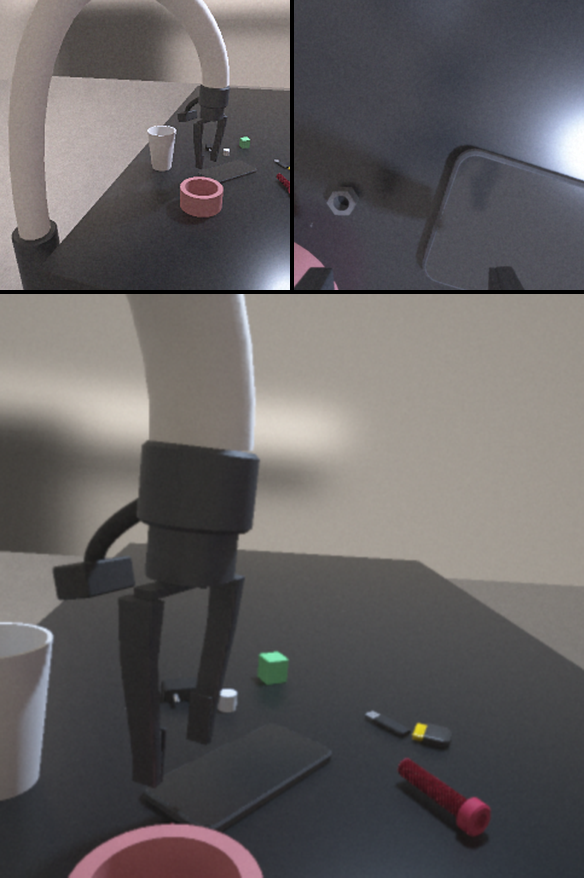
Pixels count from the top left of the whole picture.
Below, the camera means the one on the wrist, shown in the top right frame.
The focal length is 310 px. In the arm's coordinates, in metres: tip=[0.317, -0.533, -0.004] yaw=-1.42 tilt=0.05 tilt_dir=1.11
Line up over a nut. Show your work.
Nut: pixel (340, 207)
Going straight down, the gripper lands at: (424, 221)
Gap right in the image ≈ -0.043 m
Gap up in the image ≈ 0.009 m
Image right, in the arm's axes = (cos(yaw), sin(yaw)) = (cos(-1.42), sin(-1.42)) = (0.150, -0.989)
Image up, in the arm's axes = (-sin(yaw), cos(yaw)) = (0.989, 0.150)
Move = gap right × image right + gap up × image up = -0.043 × (0.150, -0.989) + 0.009 × (0.989, 0.150) = (0.002, 0.044) m
New position = tip + move = (0.317, -0.533) + (0.002, 0.044) = (0.319, -0.489) m
Length of the move = √(0.002² + 0.044²) = 0.044 m
Lined up to begin with (within 0.02 m)? 0.044 ≥ 0.02, so no
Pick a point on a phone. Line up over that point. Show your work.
Phone: pixel (565, 247)
Going straight down, the gripper lands at: (424, 221)
Gap right in the image ≈ 0.072 m
Gap up in the image ≈ -0.009 m
Image right, in the arm's axes = (cos(yaw), sin(yaw)) = (cos(-1.42), sin(-1.42)) = (0.150, -0.989)
Image up, in the arm's axes = (-sin(yaw), cos(yaw)) = (0.989, 0.150)
Move = gap right × image right + gap up × image up = 0.072 × (0.150, -0.989) + (-0.009) × (0.989, 0.150) = (0.002, -0.073) m
New position = tip + move = (0.317, -0.533) + (0.002, -0.073) = (0.319, -0.606) m
Length of the move = √(0.002² + (-0.073)²) = 0.073 m
Lined up to begin with (within 0.02 m)? 0.073 ≥ 0.02, so no
